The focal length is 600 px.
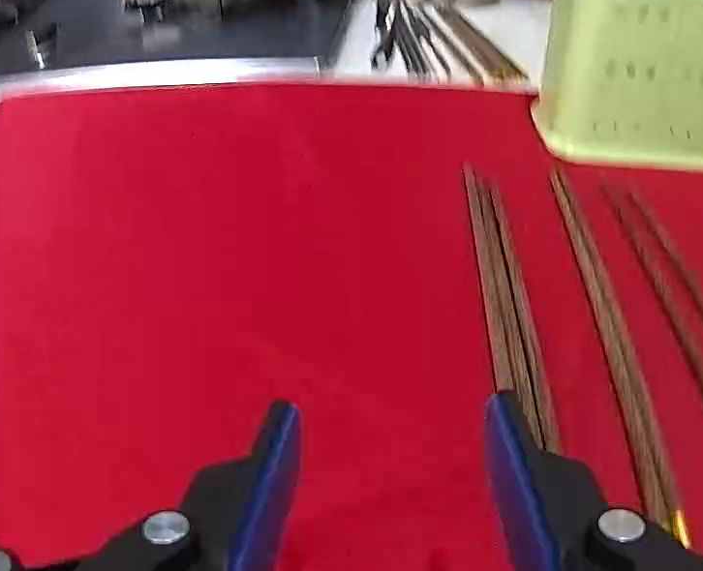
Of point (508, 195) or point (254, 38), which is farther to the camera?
point (254, 38)

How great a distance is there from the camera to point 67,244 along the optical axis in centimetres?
30.8

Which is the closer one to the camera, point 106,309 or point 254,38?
point 106,309

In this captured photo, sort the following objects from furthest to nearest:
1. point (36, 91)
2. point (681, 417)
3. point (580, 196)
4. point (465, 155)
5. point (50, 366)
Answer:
point (36, 91) > point (465, 155) > point (580, 196) > point (50, 366) > point (681, 417)

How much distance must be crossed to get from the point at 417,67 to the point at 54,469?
42.5 centimetres

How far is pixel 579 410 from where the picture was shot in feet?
0.73

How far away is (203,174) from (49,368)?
0.16 meters

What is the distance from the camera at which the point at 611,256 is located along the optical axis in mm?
295

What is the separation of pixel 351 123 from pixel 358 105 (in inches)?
1.22

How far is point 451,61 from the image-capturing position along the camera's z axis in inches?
19.90

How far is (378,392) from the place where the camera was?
0.23m

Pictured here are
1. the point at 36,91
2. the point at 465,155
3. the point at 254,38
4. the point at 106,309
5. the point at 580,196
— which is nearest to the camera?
the point at 106,309

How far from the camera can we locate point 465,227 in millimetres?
313

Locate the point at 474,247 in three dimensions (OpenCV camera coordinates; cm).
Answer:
(6.3, -1.9, 30.0)

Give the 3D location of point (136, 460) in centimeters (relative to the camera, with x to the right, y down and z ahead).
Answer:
(-8.2, 6.6, 20.9)

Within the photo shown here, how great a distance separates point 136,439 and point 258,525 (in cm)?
15.2

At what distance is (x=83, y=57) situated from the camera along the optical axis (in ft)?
1.73

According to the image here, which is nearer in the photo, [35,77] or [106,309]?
[106,309]

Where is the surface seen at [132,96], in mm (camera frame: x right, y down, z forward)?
(-182, -154, 451)

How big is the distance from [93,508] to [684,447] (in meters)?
0.23

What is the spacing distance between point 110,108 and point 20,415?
0.964 feet

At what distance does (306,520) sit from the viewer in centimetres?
19.2

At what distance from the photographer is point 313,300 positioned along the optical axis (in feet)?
0.89
